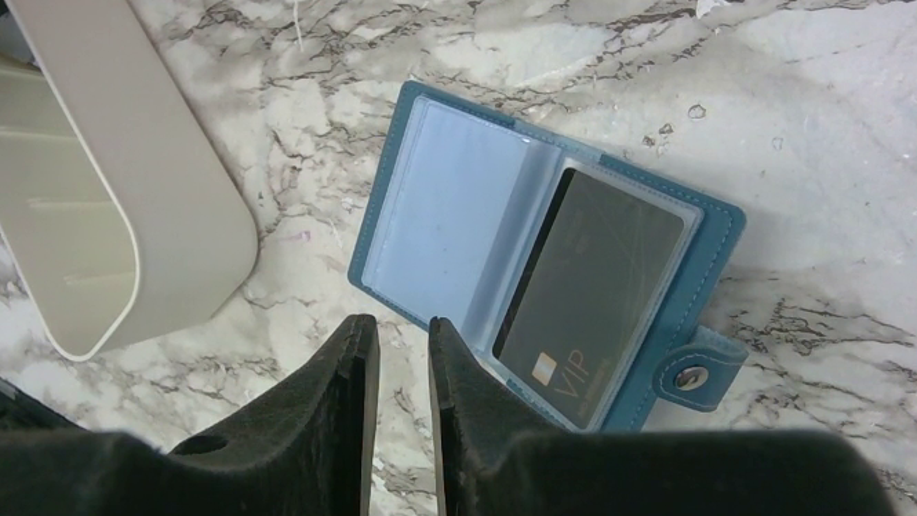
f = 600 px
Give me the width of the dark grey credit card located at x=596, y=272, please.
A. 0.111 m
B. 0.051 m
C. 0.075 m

B

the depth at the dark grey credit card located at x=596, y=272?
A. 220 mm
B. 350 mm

A

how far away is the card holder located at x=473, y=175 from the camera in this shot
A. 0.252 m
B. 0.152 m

A

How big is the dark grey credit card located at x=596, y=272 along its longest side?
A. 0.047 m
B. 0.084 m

B

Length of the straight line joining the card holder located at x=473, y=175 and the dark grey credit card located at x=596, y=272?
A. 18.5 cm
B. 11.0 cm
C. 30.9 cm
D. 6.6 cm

D

